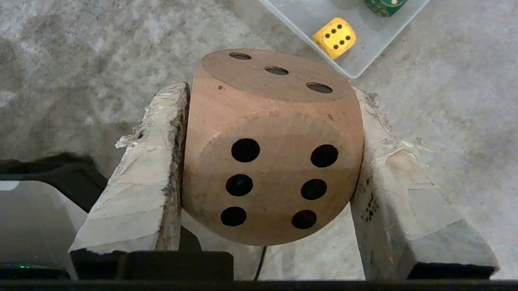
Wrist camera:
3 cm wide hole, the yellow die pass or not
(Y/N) N.
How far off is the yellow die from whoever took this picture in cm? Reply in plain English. The camera is separated from the yellow die by 50 cm.
